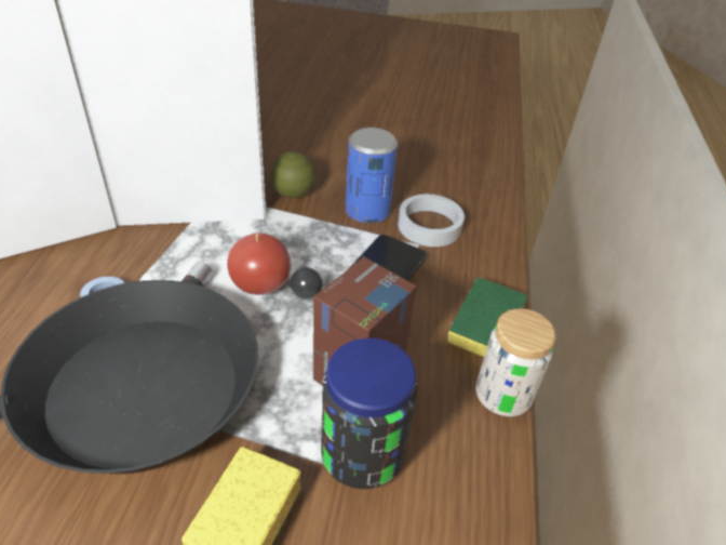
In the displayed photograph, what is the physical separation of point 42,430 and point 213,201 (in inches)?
14.33

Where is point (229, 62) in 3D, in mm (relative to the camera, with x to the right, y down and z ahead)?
(-155, -244, 699)

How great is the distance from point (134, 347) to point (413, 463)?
0.33 meters

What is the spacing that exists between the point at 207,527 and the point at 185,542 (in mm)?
20

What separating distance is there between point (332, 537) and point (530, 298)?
1391 millimetres

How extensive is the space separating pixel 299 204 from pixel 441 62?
612mm

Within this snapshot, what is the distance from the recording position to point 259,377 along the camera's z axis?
65.1 centimetres

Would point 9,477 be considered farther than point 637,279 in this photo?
No

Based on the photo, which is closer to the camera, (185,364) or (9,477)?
(9,477)

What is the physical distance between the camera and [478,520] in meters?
0.55

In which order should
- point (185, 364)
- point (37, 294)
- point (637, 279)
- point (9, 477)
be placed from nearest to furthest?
point (9, 477), point (185, 364), point (37, 294), point (637, 279)

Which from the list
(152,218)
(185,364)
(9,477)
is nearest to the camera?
(9,477)

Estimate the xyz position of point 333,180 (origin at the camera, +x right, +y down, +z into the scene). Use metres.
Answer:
(-0.047, -0.145, 0.945)

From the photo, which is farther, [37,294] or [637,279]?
[637,279]

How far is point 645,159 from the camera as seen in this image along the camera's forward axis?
3.292 feet

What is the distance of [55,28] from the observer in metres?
0.64

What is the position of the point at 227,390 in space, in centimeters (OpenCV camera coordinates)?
(-14.2, 12.4, 63.1)

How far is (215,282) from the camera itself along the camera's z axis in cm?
75.5

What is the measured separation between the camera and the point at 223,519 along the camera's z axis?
498mm

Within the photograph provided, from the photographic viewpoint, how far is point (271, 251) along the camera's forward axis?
0.70 m

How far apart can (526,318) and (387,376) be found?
0.17 metres

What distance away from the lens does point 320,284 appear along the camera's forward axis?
72.7cm

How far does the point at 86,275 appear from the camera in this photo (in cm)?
75.6
